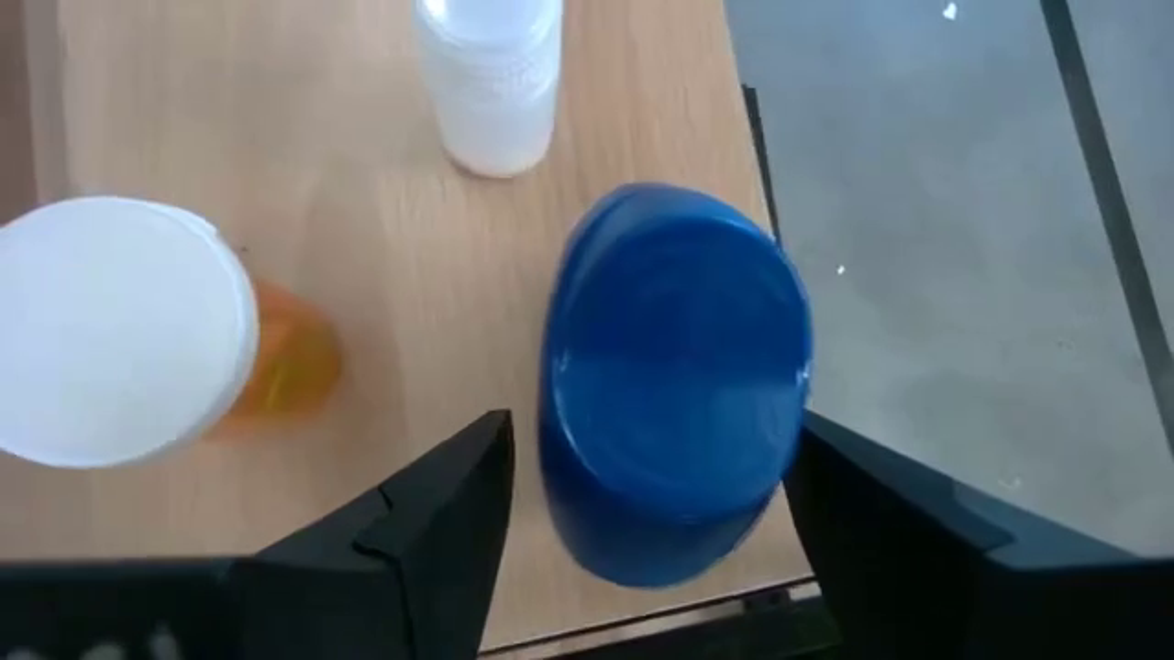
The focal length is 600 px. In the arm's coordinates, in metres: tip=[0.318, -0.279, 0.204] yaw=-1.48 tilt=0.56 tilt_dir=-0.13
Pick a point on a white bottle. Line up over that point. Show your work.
White bottle: pixel (487, 39)
Spot straight below the gripper: (657, 431)
Offset right in the picture ≈ -0.033 m
Offset up in the picture ≈ 0.075 m
Picture right, in the arm's axes = (cos(yaw), sin(yaw)) = (cos(-1.48), sin(-1.48)) = (0.091, -0.996)
Picture up, in the arm's axes = (-sin(yaw), cos(yaw)) = (0.996, 0.091)
Move = offset right × picture right + offset up × picture up = -0.033 × (0.091, -0.996) + 0.075 × (0.996, 0.091) = (0.072, 0.040) m
Goal = tip + move = (0.318, -0.279) + (0.072, 0.040) = (0.390, -0.239) m
Length of the move = √(0.072² + 0.040²) = 0.082 m
Lined up already (within 0.02 m)? 0.082 ≥ 0.02, so no
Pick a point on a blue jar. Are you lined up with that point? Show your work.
Blue jar: pixel (626, 459)
Spot straight below the gripper: (657, 431)
Offset right in the picture ≈ -0.011 m
Offset up in the picture ≈ -0.004 m
Picture right, in the arm's axes = (cos(yaw), sin(yaw)) = (cos(-1.48), sin(-1.48)) = (0.091, -0.996)
Picture up, in the arm's axes = (-sin(yaw), cos(yaw)) = (0.996, 0.091)
Move = offset right × picture right + offset up × picture up = -0.011 × (0.091, -0.996) + (-0.004) × (0.996, 0.091) = (-0.005, 0.011) m
Goal = tip + move = (0.318, -0.279) + (-0.005, 0.011) = (0.313, -0.268) m
Length of the move = √((-0.005)² + 0.011²) = 0.012 m
Lined up (within 0.02 m)? 0.012 < 0.02, so yes
